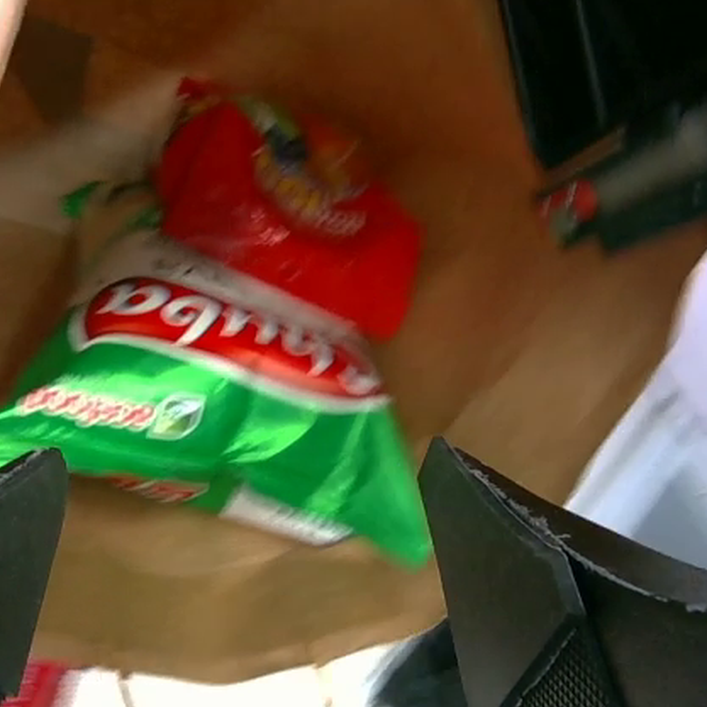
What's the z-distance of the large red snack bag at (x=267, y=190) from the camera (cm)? Approximately 30.4 cm.
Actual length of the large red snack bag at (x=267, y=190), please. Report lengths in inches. Approximately 5.2 in.
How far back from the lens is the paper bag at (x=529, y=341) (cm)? Approximately 25.1 cm.
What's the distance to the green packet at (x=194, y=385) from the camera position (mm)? Approximately 255 mm.
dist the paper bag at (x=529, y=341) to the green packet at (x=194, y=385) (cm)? Approximately 12.9 cm.
